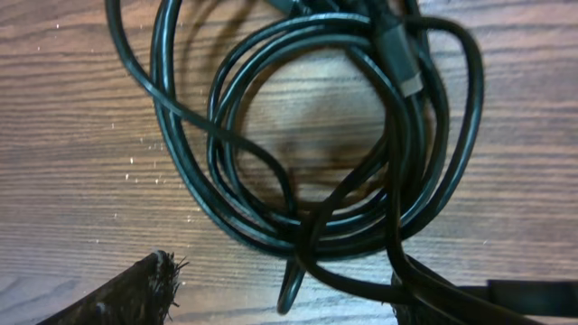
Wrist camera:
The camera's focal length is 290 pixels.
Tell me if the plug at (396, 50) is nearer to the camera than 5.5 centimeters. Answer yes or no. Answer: no
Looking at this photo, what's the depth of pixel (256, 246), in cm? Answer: That's 14.7 centimeters.
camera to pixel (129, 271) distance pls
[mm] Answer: I'd estimate 77 millimeters.
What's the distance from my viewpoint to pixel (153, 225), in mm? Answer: Pixel (153, 225) sits about 178 millimeters away.
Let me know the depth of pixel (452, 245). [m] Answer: Estimated at 0.144 meters.
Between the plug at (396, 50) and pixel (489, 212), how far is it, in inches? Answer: 3.6 inches
